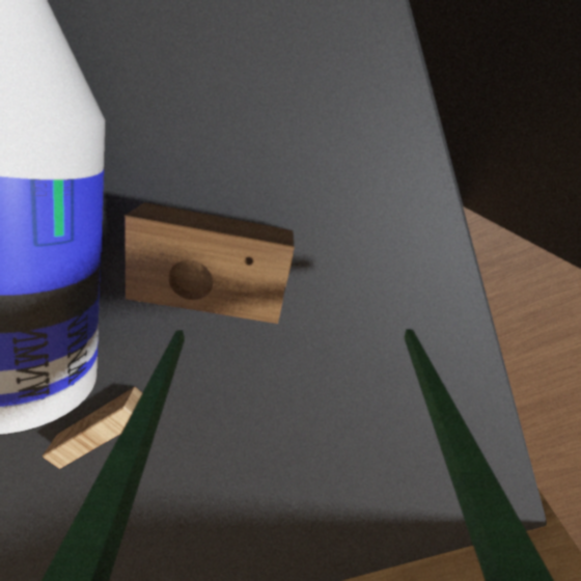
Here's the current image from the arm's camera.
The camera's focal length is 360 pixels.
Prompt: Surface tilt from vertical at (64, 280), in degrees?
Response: 27

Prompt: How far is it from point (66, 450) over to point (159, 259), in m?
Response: 0.15

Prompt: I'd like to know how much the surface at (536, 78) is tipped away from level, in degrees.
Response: 90

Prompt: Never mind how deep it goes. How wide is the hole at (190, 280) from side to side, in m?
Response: 0.02

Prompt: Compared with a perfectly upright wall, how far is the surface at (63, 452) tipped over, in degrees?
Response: 89

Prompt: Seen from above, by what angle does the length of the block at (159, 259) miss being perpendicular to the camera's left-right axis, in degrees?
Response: 77

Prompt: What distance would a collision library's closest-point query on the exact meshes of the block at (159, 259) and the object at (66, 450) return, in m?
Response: 0.08

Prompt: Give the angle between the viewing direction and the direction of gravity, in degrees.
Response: 26

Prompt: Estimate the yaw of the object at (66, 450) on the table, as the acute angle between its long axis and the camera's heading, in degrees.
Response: 58

